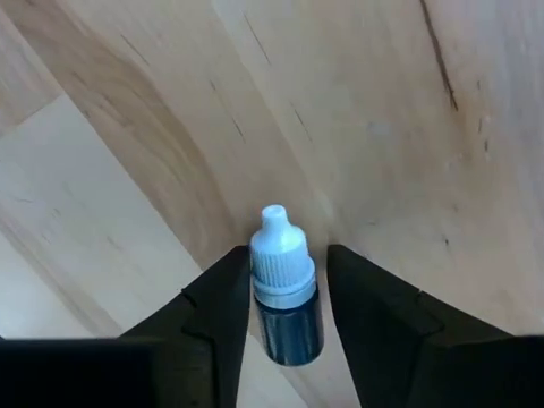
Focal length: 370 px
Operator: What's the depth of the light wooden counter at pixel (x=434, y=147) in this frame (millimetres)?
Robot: 90 millimeters.
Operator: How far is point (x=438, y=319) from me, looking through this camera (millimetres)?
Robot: 64 millimeters.
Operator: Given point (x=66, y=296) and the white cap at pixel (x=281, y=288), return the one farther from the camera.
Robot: Point (x=66, y=296).
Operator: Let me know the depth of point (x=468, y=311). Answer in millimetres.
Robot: 115 millimeters.
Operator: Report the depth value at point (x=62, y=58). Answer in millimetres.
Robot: 88 millimeters.
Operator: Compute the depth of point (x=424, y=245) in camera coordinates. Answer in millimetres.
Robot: 105 millimeters.
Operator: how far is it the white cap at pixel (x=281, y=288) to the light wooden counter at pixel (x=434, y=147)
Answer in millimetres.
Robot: 52 millimeters.
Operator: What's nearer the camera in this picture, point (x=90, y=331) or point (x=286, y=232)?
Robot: Point (x=286, y=232).
